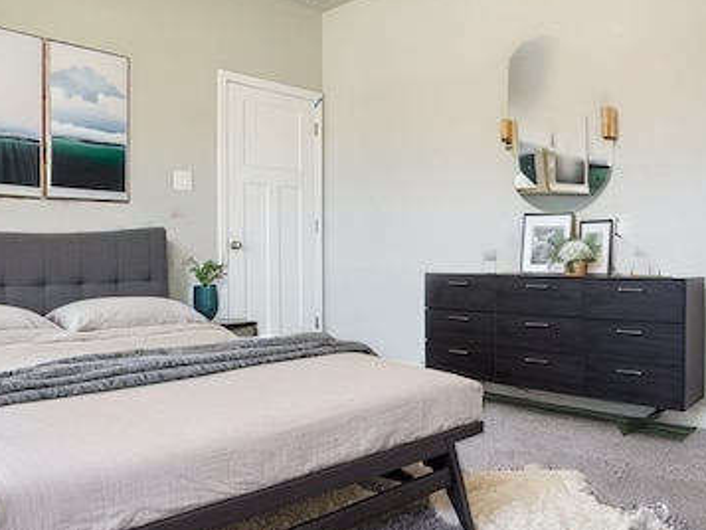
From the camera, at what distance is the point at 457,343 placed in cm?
400

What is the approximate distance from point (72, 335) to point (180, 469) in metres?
1.89

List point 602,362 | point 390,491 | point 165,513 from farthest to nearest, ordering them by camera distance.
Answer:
point 602,362, point 390,491, point 165,513

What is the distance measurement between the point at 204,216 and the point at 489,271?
209cm

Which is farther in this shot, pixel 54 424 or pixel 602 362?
pixel 602 362

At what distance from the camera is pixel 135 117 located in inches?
168

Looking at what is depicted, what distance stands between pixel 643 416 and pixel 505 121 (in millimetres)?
2019

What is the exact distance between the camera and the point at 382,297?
5025mm

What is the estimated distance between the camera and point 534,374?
11.9 feet

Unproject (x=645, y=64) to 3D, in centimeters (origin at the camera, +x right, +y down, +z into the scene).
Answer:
(168, -115, 361)

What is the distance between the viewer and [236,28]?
4.81 meters

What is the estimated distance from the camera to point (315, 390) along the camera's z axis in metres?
1.94

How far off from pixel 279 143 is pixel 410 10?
1.44 meters

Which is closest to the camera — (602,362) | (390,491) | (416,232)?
(390,491)

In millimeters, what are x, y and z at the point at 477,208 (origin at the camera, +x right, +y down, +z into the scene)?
(874, -395, 4400)

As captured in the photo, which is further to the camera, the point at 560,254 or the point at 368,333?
the point at 368,333

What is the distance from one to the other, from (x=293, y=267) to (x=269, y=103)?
1.34m

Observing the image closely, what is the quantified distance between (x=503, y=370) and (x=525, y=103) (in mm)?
1753

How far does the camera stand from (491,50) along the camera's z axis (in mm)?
4343

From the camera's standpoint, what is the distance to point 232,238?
15.7ft

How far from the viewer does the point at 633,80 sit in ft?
12.0

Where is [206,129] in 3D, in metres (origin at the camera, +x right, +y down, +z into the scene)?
(-1.08, -1.00, 4.63)

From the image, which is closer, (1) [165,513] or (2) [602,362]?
(1) [165,513]
